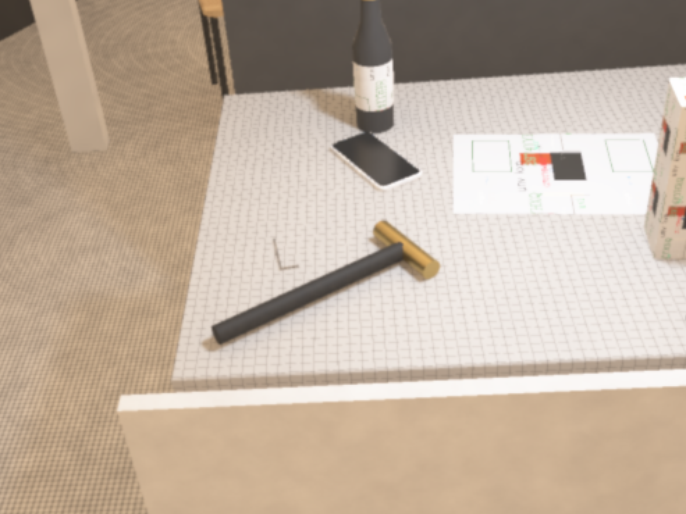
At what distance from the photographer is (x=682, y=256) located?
3.764 feet

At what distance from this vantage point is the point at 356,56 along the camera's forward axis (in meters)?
1.37

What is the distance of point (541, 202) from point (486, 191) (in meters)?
0.08

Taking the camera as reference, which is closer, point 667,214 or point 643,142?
point 667,214

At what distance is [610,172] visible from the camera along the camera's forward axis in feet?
4.30

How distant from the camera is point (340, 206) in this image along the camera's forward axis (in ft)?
4.21

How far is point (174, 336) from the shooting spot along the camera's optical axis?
2414 millimetres

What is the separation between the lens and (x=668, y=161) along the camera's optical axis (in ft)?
3.54

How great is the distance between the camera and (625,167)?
4.326 feet

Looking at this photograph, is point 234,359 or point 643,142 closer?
point 234,359

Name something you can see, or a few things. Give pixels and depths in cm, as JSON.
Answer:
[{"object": "bottle", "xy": [372, 64], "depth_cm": 136.4}, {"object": "hammer", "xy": [331, 282], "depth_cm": 111.7}]

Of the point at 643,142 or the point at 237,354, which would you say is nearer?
the point at 237,354

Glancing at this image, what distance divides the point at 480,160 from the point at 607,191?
0.19 m

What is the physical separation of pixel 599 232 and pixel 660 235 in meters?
0.09

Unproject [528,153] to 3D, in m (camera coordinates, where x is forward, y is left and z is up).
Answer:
(1.364, -0.274, 0.154)

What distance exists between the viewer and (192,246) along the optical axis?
2.73 metres

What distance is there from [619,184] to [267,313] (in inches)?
21.42

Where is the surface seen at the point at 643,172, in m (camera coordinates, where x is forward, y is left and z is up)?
(1.305, -0.424, 0.119)
